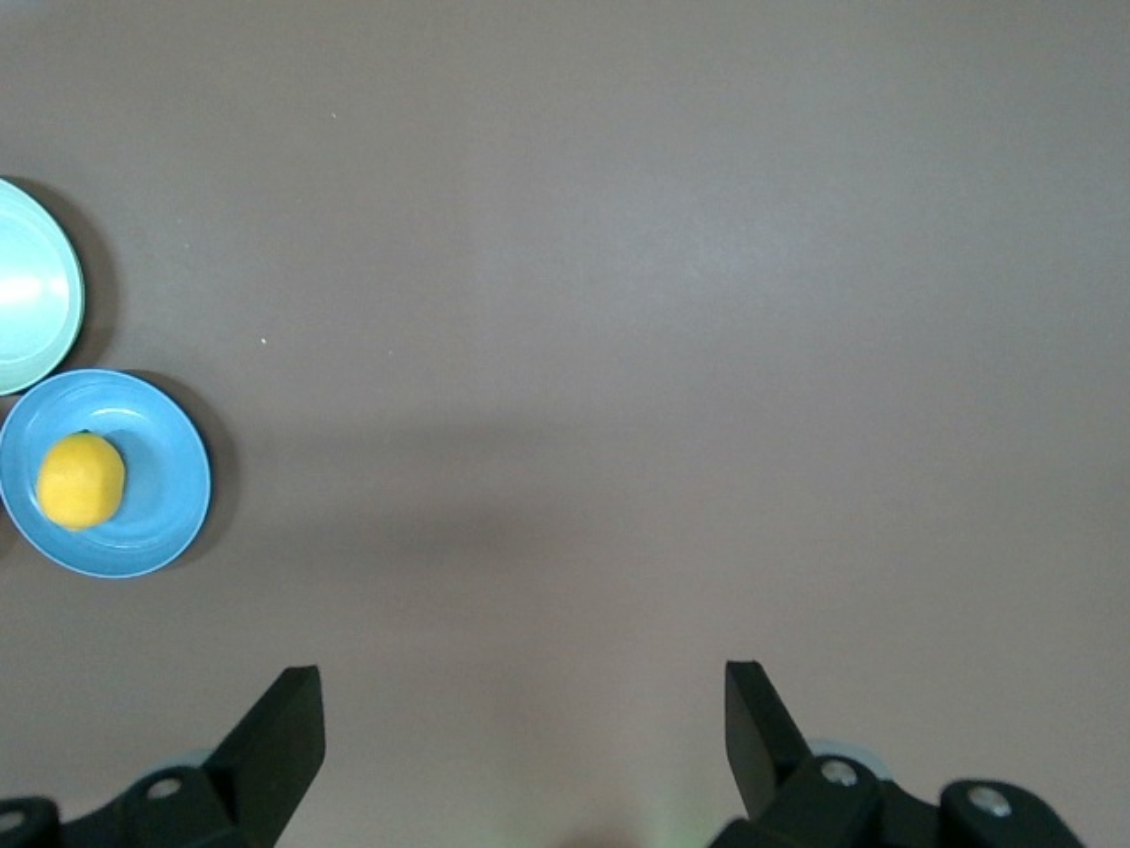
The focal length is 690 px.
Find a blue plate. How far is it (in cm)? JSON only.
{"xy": [159, 520], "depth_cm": 64.9}
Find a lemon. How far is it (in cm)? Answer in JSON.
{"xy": [80, 484], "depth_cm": 59.1}
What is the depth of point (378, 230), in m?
0.61
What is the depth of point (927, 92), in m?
0.58
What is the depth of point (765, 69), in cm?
58.5
